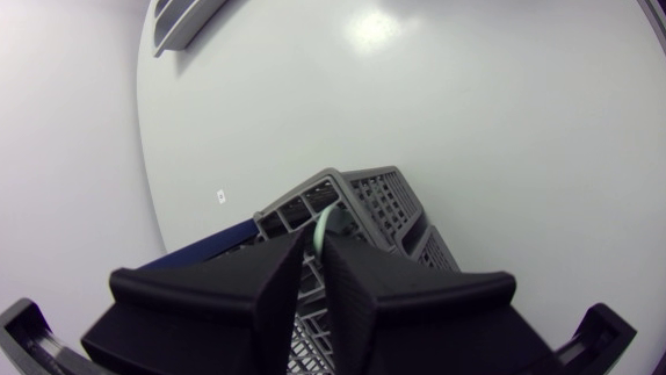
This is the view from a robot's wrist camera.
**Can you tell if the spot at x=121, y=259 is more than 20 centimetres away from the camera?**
Yep

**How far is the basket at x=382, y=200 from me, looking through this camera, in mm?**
Its depth is about 164 millimetres.

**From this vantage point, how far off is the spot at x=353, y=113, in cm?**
It's 24.4 centimetres away.

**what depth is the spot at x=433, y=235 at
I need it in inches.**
Close to 7.9 inches.

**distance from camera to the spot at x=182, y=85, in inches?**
I'd estimate 15.1 inches.

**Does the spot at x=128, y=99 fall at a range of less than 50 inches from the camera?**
Yep

